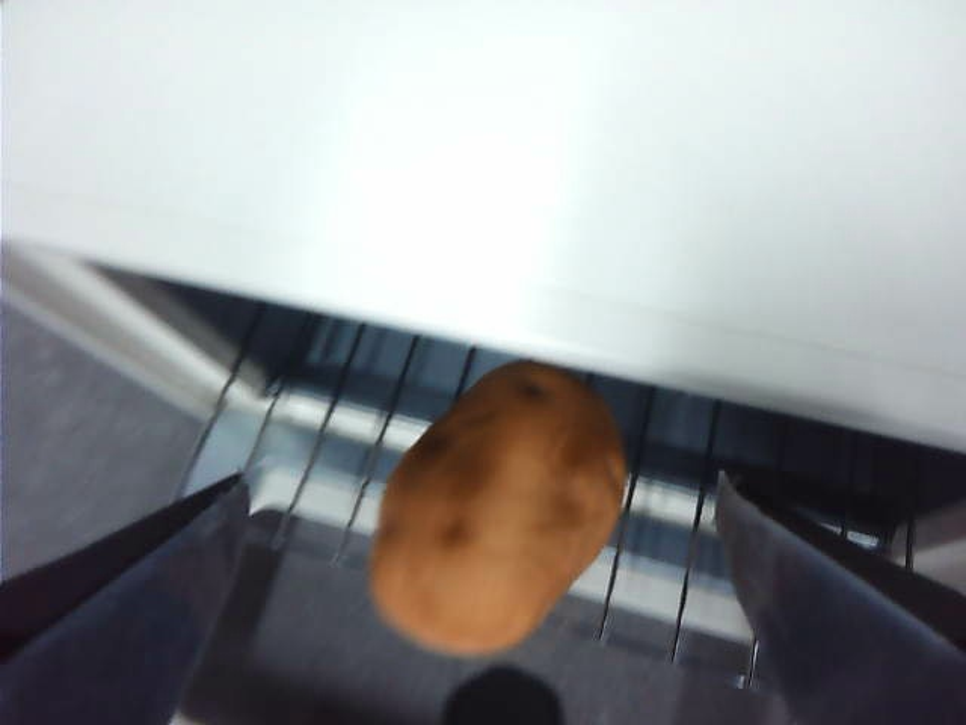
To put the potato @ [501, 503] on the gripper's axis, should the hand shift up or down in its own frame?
down

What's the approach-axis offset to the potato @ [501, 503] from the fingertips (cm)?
around 3.4 cm

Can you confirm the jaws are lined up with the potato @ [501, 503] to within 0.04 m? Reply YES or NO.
YES

